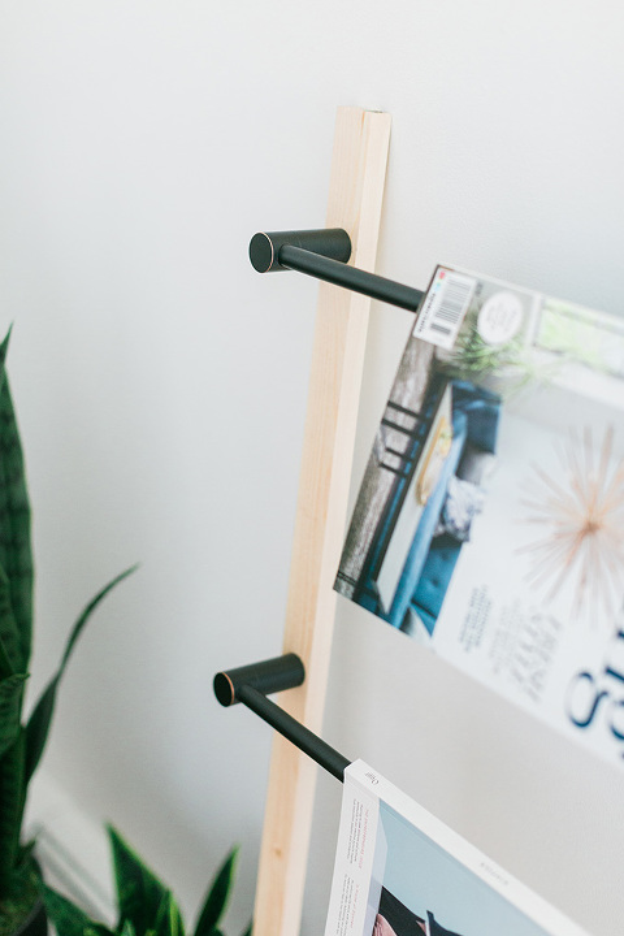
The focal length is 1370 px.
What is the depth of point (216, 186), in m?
1.201
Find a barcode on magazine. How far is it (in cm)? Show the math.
Position in the image: (445, 308)
Edge pixels: (432, 343), (458, 273)
Size in pixels = √((458 - 432)² + (343 - 273)²) = 75 px
Real size ≈ 4.6 cm
Depth = focal length · real size / size in pixels = 1370 · 4.6 / 75 = 84.0 cm
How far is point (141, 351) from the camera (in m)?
1.380
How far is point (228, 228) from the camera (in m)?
1.203
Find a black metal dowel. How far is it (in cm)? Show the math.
Position in the image: (350, 277)
Edge pixels: (280, 252), (420, 302)
Size in pixels = √((420 - 280)² + (302 - 252)²) = 149 px
Real size ≈ 10.0 cm
Depth = focal length · real size / size in pixels = 1370 · 10.0 / 149 = 91.9 cm
